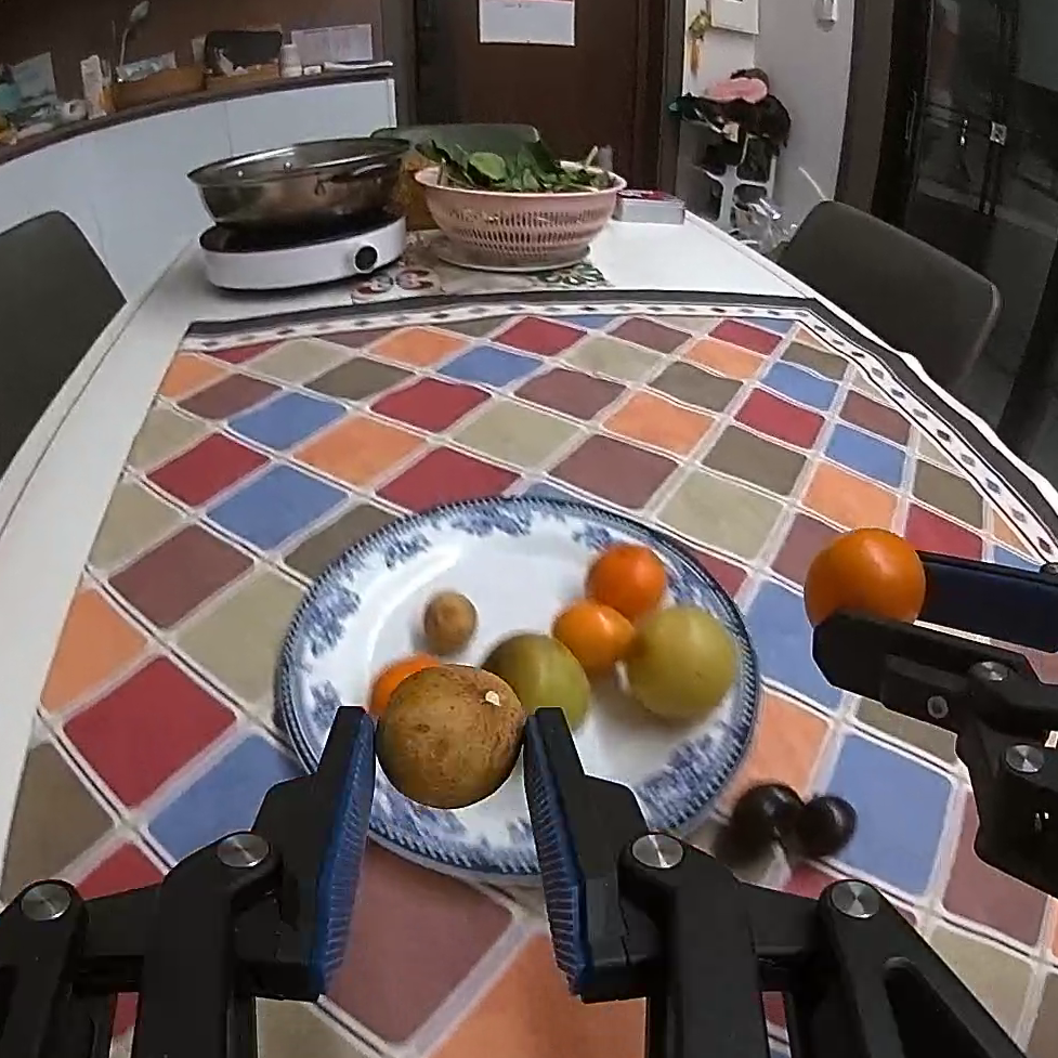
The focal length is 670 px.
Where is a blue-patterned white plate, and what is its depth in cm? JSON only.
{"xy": [519, 558], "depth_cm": 35.4}
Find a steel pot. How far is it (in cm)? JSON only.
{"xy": [314, 181], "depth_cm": 59.9}
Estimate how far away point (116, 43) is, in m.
1.39
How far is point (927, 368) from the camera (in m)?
0.59
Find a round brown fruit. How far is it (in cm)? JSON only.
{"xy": [453, 723], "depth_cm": 11.3}
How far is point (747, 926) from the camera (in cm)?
6.3
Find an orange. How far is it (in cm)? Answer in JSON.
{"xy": [874, 572], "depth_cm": 13.2}
